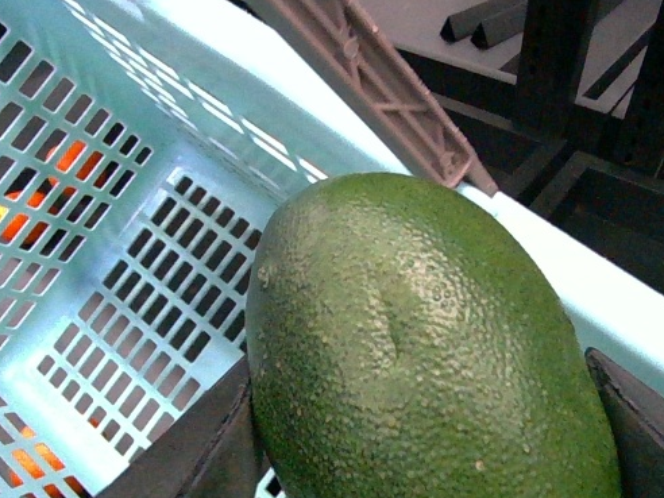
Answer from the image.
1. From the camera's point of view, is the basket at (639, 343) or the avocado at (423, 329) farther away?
basket
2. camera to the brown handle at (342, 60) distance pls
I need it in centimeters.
13.0
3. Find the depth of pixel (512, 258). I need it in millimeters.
81
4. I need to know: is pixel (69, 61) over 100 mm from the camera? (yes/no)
Yes
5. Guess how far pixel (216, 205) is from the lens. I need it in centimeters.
40.6
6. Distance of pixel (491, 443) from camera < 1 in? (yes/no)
No
